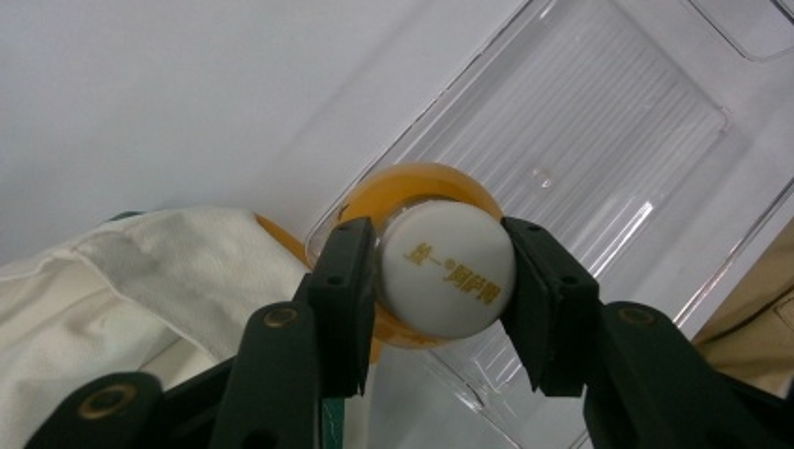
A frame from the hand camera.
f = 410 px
What's the minimum gripper opening that fits around the white cap?
[A] 0.030 metres
[B] 0.016 metres
[A] 0.030 metres
camera to the white cap distance pls
[A] 0.089 metres
[B] 0.162 metres
[C] 0.027 metres
[D] 0.049 metres
[A] 0.089 metres
